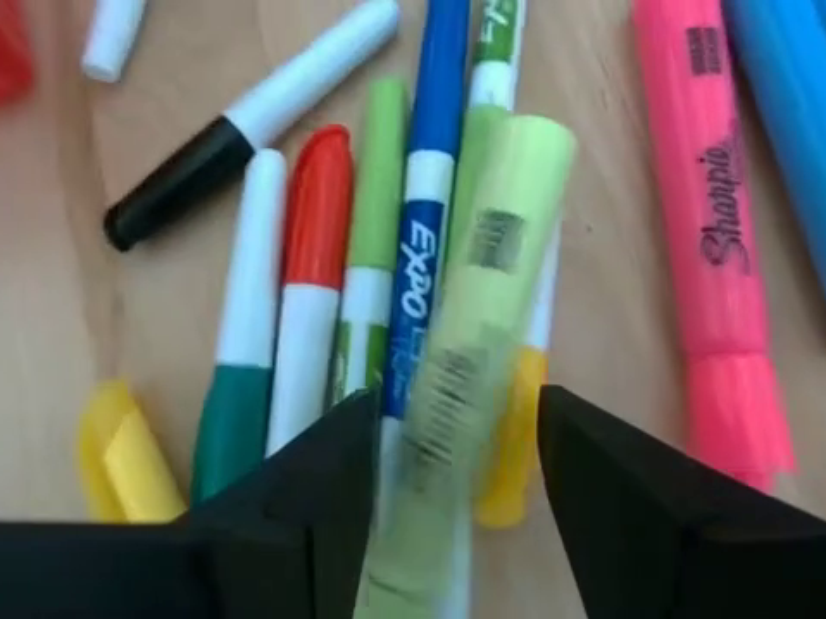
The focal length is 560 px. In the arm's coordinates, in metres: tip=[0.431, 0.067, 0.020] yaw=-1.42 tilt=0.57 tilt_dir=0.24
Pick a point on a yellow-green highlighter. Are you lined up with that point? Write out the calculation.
Yellow-green highlighter: at (475, 311)
Going straight down, the gripper lands at: (453, 406)
Offset right in the image ≈ 0.005 m
Offset up in the image ≈ 0.018 m
Image right, in the arm's axes = (cos(yaw), sin(yaw)) = (cos(-1.42), sin(-1.42)) = (0.150, -0.989)
Image up, in the arm's axes = (-sin(yaw), cos(yaw)) = (0.989, 0.150)
Move = offset right × image right + offset up × image up = 0.005 × (0.150, -0.989) + 0.018 × (0.989, 0.150) = (0.019, -0.002) m
Target = tip + move = (0.431, 0.067) + (0.019, -0.002) = (0.450, 0.065) m
Length of the move = √(0.019² + (-0.002)²) = 0.019 m
Lined up (within 0.02 m)? 0.019 < 0.02, so yes
